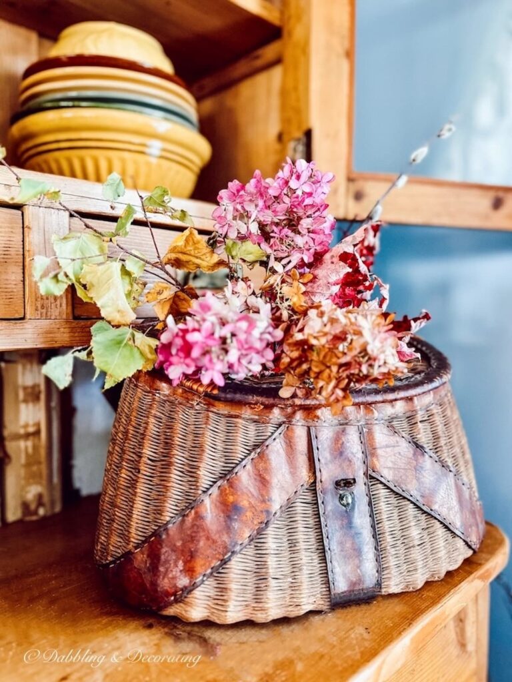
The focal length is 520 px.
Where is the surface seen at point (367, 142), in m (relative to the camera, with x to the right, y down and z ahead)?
(0.20, -0.35, 0.91)

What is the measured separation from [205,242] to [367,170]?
1.51 feet

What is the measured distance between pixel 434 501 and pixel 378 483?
7cm

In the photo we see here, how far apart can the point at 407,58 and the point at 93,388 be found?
0.84m

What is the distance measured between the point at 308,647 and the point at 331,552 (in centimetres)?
9

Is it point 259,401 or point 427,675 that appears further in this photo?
point 427,675

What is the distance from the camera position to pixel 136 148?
2.45 feet

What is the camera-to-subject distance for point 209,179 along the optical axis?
3.53 ft

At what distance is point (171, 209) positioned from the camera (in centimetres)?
56

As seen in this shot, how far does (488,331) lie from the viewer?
3.31ft

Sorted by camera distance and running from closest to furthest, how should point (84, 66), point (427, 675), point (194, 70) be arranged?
point (427, 675)
point (84, 66)
point (194, 70)

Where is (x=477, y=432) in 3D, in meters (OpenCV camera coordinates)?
(0.43, 0.18, 1.01)

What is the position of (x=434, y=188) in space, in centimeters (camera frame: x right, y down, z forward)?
(31, -26, 88)

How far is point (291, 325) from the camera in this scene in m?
0.48

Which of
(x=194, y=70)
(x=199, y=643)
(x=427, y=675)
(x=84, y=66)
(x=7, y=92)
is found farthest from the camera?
(x=194, y=70)

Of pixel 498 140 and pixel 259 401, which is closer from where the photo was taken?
pixel 259 401

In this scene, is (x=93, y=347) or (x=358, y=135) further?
(x=358, y=135)

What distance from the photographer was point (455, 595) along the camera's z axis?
558 mm

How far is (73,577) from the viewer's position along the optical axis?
24.3 inches

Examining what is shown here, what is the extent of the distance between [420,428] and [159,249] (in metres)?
0.42

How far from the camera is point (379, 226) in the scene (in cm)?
81

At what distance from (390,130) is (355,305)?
54 centimetres

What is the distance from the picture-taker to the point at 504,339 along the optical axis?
3.27 feet
